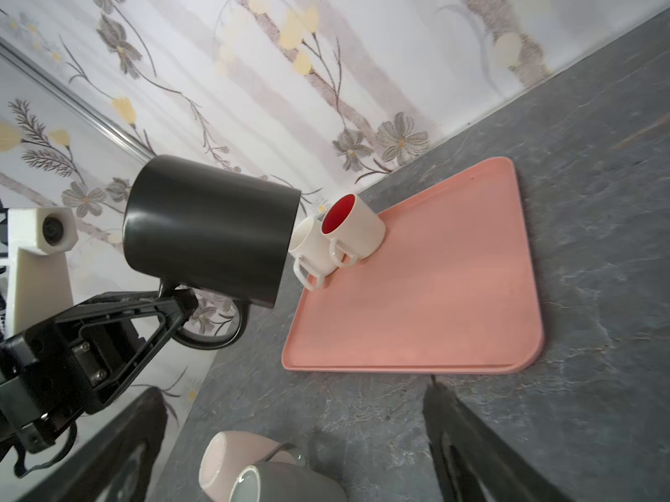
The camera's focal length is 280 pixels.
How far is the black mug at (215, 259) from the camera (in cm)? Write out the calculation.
True size ~ 9.7 cm
Edges: (123, 237), (281, 276)
Apparent size = sqrt((281 - 123)**2 + (276 - 237)**2) = 163 px
Depth = focal length * true size / apparent size = 280 * 9.7 / 163 = 16.7 cm
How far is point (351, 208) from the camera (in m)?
0.50
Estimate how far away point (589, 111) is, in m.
0.32
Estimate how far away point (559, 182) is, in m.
0.30
